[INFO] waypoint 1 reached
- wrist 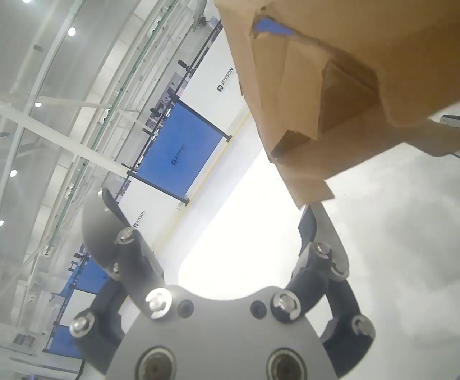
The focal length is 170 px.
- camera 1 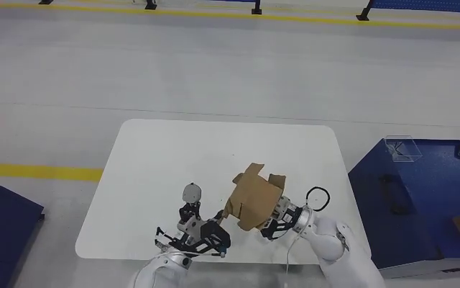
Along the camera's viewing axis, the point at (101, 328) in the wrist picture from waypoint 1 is 0.06 meters out.
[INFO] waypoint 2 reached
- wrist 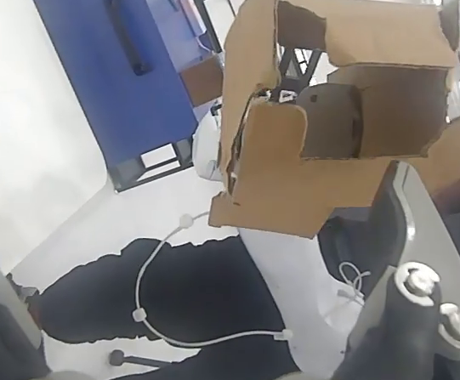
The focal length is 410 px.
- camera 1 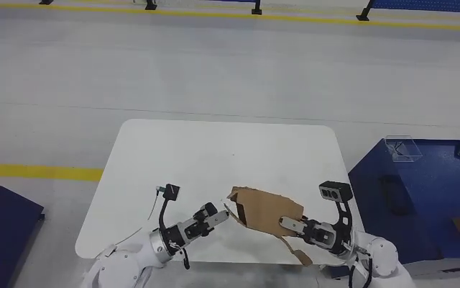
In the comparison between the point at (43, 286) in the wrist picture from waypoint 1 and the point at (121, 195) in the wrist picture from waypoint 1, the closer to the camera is the point at (121, 195) in the wrist picture from waypoint 1.
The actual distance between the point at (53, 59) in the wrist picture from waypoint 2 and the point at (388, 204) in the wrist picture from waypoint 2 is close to 0.60 meters.
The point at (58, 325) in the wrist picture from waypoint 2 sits 1.01 meters from the camera.
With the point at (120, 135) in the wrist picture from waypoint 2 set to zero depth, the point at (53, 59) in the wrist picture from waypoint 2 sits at -0.09 meters.
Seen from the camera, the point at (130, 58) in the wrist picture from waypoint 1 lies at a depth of 4.33 meters.
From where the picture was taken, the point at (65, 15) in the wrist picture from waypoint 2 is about 0.63 meters away.
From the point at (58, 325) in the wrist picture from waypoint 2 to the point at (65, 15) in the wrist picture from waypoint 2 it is 0.76 meters.
